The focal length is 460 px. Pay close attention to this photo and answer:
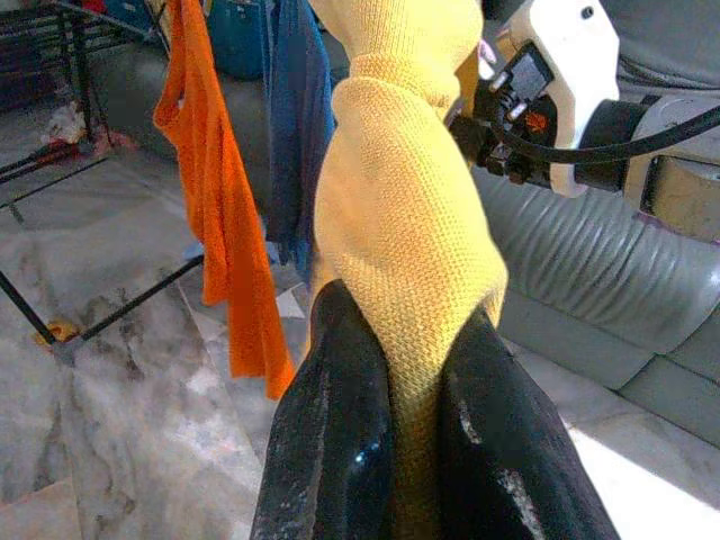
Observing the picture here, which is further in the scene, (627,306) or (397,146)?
(627,306)

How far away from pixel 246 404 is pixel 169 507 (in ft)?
0.73

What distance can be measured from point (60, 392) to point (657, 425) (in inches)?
49.46

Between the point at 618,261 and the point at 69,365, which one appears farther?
the point at 69,365

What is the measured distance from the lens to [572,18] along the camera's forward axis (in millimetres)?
212

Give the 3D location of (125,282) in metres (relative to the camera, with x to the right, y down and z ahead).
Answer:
(-0.605, 0.030, 1.155)

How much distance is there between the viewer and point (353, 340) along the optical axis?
0.07m

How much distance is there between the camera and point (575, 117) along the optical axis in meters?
0.23

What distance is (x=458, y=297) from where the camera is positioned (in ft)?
0.22

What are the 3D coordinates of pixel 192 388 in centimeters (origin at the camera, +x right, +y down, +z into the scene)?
(-36.0, 24.7, 95.9)

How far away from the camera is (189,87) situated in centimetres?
58.5

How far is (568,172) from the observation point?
246 millimetres

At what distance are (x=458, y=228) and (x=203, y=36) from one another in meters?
0.58

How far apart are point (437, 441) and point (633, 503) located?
1.03 meters

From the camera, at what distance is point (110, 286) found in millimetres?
1146

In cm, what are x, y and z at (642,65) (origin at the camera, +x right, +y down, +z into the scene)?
(59.0, -43.5, 96.2)

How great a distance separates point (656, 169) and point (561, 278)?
25.60 inches

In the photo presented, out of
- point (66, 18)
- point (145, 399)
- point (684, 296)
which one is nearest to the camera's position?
point (684, 296)

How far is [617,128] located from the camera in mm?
231

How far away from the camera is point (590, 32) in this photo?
0.22 meters

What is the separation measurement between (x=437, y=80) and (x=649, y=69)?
1.09 meters

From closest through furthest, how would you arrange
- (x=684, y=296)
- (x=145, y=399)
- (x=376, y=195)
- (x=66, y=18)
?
1. (x=376, y=195)
2. (x=684, y=296)
3. (x=145, y=399)
4. (x=66, y=18)

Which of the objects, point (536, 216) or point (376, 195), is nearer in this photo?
point (376, 195)
